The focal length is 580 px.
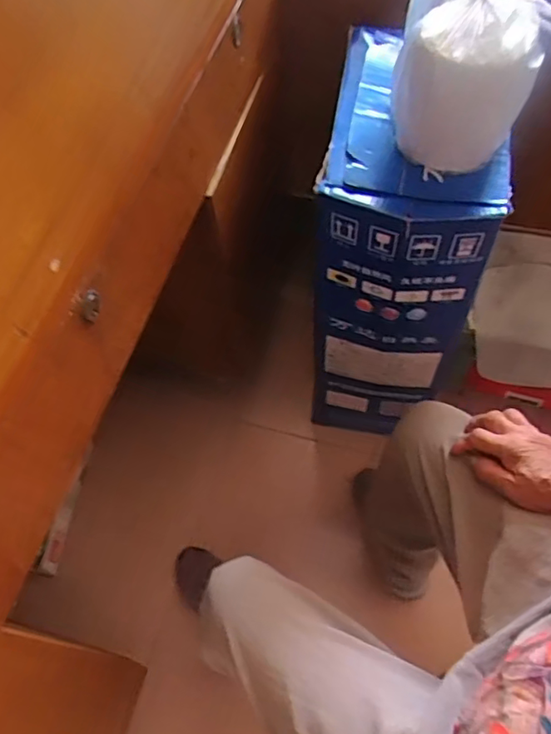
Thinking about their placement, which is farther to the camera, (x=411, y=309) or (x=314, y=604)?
(x=411, y=309)

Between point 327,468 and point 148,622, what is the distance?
455 millimetres

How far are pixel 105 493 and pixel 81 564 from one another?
13.4 centimetres

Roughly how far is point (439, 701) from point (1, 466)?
409 millimetres

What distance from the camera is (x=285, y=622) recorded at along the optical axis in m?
0.57

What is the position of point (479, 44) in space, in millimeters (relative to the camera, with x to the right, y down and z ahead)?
(185, -292, 526)

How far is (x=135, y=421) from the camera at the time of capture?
110.8cm

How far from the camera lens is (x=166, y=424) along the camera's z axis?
1129 millimetres

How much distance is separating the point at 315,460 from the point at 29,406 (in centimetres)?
83.5

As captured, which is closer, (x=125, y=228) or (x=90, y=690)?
(x=125, y=228)

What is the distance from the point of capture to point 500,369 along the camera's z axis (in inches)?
39.27

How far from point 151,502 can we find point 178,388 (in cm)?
24.5

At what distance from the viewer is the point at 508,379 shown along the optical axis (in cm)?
101.7

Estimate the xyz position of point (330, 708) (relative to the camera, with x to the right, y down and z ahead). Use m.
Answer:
(0.047, 0.291, 0.495)

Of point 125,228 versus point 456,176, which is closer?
point 125,228

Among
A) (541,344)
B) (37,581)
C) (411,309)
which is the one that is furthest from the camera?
(37,581)

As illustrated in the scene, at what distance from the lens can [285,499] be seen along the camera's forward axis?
121.3 cm

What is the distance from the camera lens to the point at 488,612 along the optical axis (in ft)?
1.79

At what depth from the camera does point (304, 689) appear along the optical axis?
1.684 ft

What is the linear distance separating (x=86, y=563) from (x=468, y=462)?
773 mm

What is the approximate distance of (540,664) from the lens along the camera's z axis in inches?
16.44

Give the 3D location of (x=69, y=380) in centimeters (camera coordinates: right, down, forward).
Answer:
(-17.0, 1.1, 48.0)

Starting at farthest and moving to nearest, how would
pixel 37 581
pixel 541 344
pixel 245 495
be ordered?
pixel 245 495, pixel 37 581, pixel 541 344
